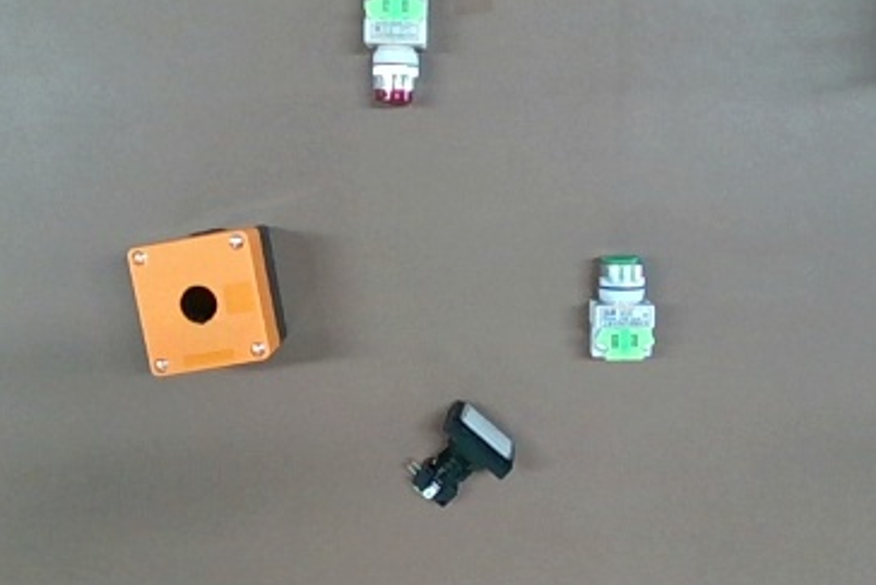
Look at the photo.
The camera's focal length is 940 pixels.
The physical width of the orange box comes out to 0.077 m.
